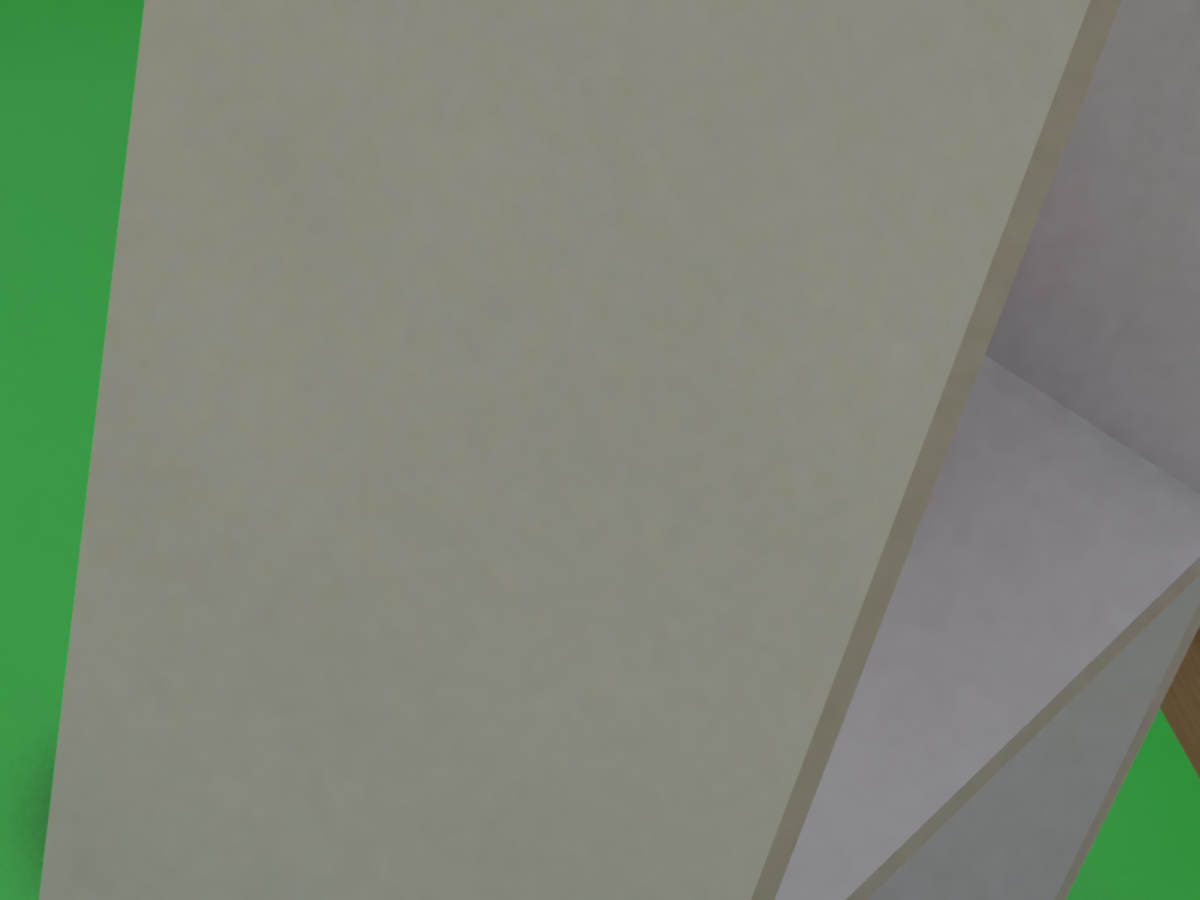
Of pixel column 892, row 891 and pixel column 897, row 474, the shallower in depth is pixel column 897, row 474.
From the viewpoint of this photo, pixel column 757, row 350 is 47.8 cm away.
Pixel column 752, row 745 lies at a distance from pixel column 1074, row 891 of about 49.2 cm.
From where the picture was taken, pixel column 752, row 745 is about 52.3 cm away.
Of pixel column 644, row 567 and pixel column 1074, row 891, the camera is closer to pixel column 644, row 567.
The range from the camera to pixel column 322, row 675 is 59.5 cm.
